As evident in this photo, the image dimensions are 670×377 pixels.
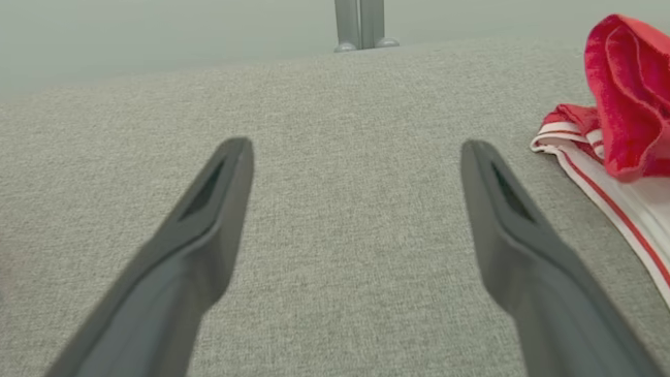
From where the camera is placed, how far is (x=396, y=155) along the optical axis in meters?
0.302

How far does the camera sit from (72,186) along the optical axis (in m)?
0.310

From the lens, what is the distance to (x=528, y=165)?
28.3cm

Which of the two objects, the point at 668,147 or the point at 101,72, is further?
the point at 101,72

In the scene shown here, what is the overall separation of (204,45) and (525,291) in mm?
734

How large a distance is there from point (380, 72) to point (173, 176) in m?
0.181

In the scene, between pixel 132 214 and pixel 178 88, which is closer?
pixel 132 214

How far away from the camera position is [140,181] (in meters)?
0.307

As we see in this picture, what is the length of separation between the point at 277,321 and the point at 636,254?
16.5cm

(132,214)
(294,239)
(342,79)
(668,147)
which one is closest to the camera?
(668,147)

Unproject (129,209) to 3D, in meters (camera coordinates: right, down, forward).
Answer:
(-0.116, 0.011, 0.286)

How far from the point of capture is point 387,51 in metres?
0.434

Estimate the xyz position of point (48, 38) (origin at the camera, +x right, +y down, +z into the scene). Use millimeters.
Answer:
(-417, -217, 706)

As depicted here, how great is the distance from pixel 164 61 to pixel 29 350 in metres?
0.599

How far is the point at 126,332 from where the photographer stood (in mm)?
66

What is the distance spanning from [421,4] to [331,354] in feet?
2.125

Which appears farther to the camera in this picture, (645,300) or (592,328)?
(645,300)

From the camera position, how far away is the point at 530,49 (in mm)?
412

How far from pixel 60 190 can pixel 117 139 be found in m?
0.055

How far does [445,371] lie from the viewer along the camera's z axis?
0.202 meters

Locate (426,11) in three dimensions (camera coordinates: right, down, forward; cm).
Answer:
(14.2, -27.3, 74.9)

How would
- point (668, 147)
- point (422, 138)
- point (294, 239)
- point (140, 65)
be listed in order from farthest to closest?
point (140, 65) → point (422, 138) → point (294, 239) → point (668, 147)

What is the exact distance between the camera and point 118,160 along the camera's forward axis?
1.068 feet
